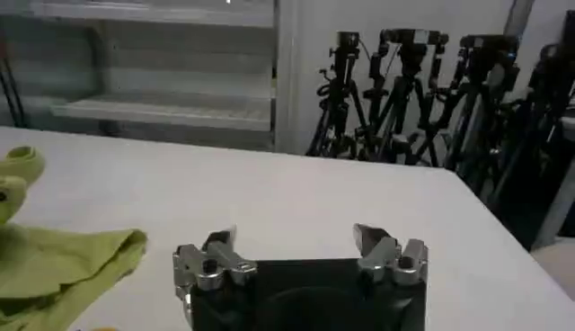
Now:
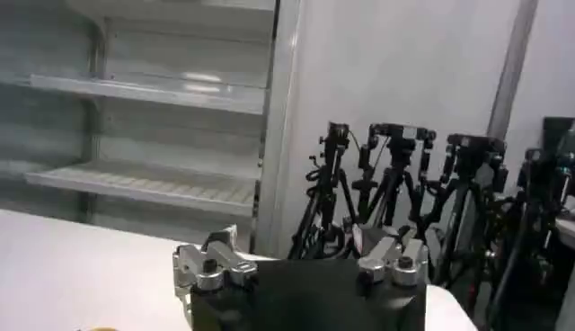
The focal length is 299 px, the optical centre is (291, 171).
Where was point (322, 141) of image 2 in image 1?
[332, 53]
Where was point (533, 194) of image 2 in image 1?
[543, 93]
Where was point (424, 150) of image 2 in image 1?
[435, 55]
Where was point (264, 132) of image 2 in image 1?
[276, 48]
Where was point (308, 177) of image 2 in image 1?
[319, 92]
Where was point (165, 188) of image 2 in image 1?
[184, 111]
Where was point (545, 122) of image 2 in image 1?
[568, 15]
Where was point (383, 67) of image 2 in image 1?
out of view
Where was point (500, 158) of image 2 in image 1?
[513, 56]
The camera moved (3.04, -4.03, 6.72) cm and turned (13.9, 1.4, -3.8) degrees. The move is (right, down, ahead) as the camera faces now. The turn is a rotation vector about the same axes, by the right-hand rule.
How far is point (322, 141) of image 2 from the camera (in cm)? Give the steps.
In image 1: (332, 53)
Lens distortion: small
Corrected for the turn = (332, 53) rotated by (-13.9, -1.4, 3.8) degrees = (327, 134)
Parallax in y = 134 - 141 = -7 px, too small to triangulate
Depth ~ 117.8 cm
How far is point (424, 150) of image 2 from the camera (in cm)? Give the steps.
In image 1: (435, 55)
Lens distortion: small
Corrected for the turn = (435, 55) rotated by (-13.9, -1.4, 3.8) degrees = (423, 142)
Parallax in y = 142 - 150 = -8 px, too small to triangulate
Depth ~ 121.7 cm
